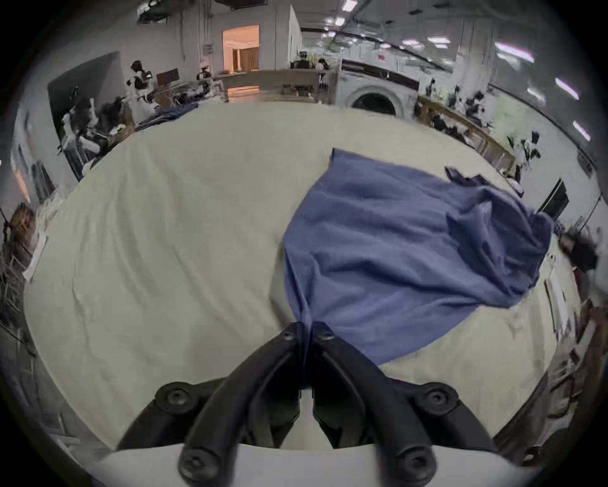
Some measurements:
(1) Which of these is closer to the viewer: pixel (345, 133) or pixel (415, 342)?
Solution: That would be pixel (415, 342).
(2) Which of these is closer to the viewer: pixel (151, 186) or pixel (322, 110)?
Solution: That would be pixel (151, 186).
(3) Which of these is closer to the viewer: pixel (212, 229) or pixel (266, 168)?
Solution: That would be pixel (212, 229).
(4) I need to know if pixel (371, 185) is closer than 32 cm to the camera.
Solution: Yes
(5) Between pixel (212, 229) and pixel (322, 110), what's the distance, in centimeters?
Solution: They're about 62.1 cm apart.
